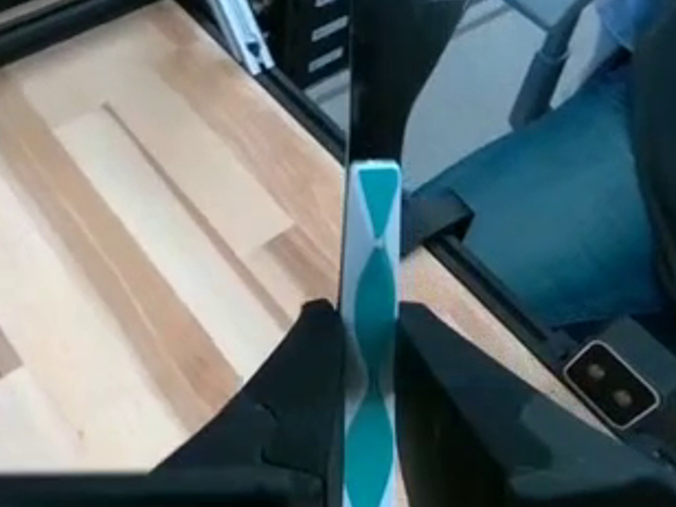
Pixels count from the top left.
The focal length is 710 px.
(1) At what distance from the camera does point (91, 99) appear, in inches? No need to be exact. Return JSON.
Solution: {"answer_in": 19}
(2) what depth is point (145, 295) at
Report lengths in inches. No need to be exact. Return JSON.
Solution: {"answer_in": 16}
(3) Quick one: point (433, 440) or point (117, 207), which is farther out from the camera? Return JSON.
Solution: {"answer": "point (117, 207)"}
(4) From where the camera stands, is point (80, 253) or point (554, 295) closer? Return JSON.
Solution: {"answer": "point (80, 253)"}
(5) Distance between point (117, 207) and point (91, 99) please
Report lengths in inches. No need to be exact. Return JSON.
Solution: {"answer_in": 4}
(6) How far off is point (80, 253) from point (145, 295), in inches? No need to be exact. Return JSON.
Solution: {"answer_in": 2}
